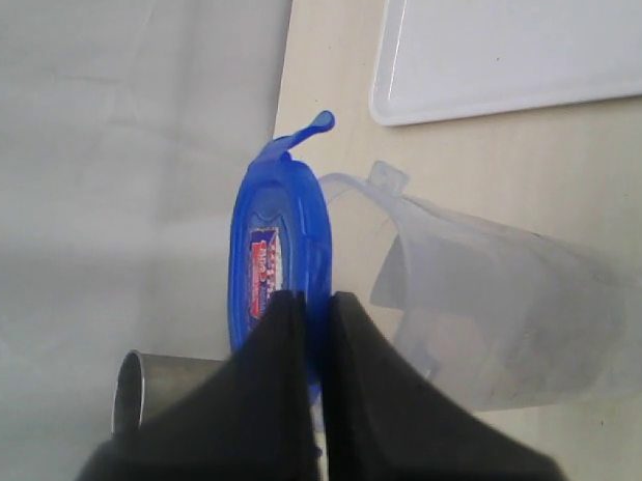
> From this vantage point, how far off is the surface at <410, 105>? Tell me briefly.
Measured from the camera, the surface at <410, 105> is 15.8 in away.
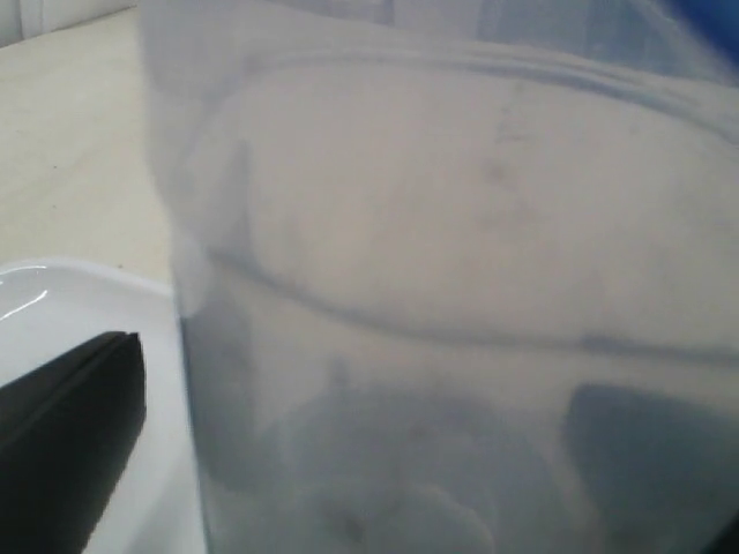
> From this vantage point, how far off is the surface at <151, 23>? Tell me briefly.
Measured from the camera, the surface at <151, 23> is 21.3 in away.
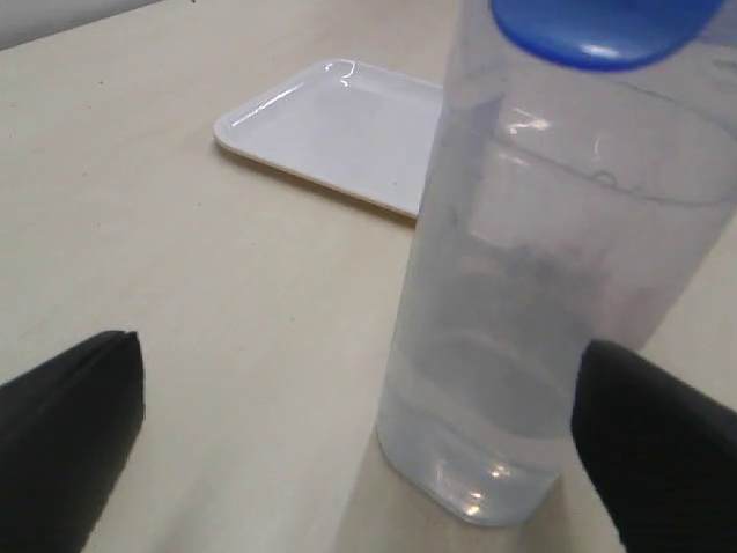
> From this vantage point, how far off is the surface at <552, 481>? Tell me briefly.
Measured from the camera, the surface at <552, 481> is 7.7 in away.
